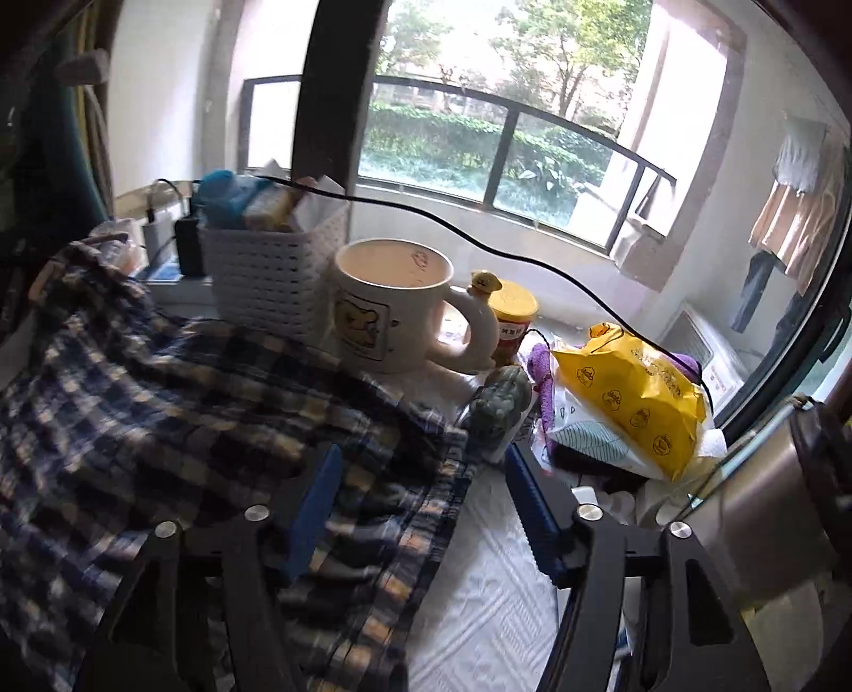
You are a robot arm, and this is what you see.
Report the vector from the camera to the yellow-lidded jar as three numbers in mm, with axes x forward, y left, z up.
(254, -71, 34)

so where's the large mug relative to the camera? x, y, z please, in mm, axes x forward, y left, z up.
(229, 24, 38)

